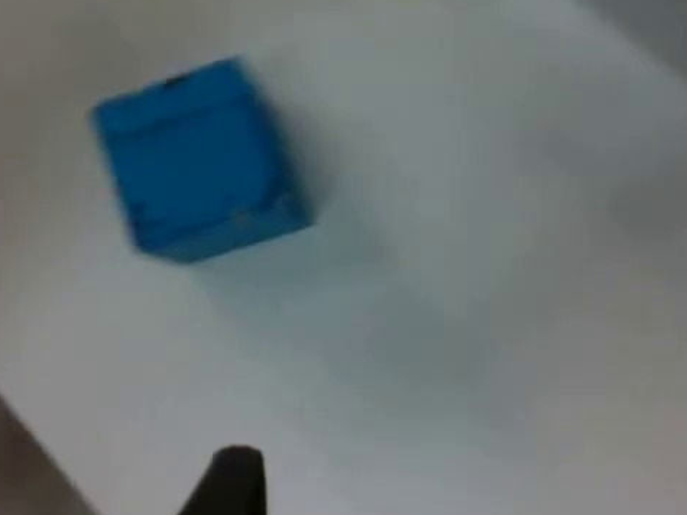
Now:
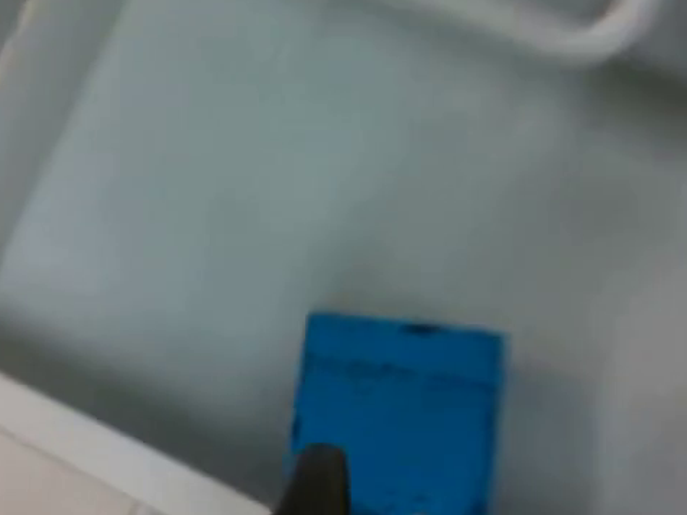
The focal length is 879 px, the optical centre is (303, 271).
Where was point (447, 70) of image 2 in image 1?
out of view
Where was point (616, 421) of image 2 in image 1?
out of view
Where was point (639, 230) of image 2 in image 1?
out of view
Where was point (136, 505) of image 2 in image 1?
out of view
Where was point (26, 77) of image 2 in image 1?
out of view
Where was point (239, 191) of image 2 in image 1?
out of view
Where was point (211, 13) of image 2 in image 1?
out of view
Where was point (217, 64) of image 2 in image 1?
out of view
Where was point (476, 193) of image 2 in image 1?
out of view
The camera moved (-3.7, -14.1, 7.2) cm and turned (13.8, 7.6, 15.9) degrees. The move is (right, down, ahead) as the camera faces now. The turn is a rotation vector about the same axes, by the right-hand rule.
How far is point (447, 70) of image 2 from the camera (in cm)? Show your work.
Same point in image 1: out of view, so can't triangulate
Depth ≈ 29.1 cm
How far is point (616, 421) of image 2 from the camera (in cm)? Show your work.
Same point in image 1: out of view, so can't triangulate
Depth ≈ 27.4 cm
